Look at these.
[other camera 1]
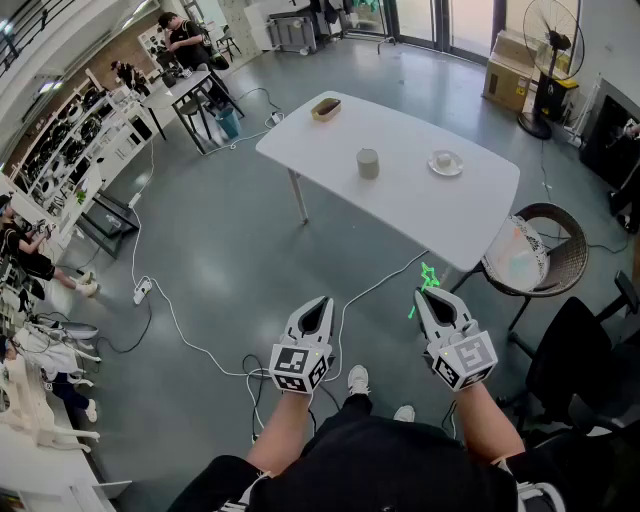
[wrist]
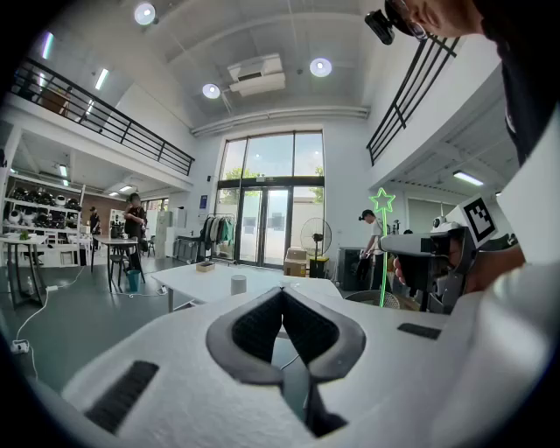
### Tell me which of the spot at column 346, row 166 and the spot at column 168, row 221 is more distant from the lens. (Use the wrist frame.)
The spot at column 168, row 221

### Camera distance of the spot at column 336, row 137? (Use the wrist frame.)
About 3.48 metres

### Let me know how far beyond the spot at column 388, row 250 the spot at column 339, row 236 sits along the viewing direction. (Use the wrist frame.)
About 3.08 metres

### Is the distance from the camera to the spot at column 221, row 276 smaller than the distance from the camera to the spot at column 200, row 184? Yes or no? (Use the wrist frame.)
Yes

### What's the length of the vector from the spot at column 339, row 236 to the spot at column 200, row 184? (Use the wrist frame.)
About 4.83 metres

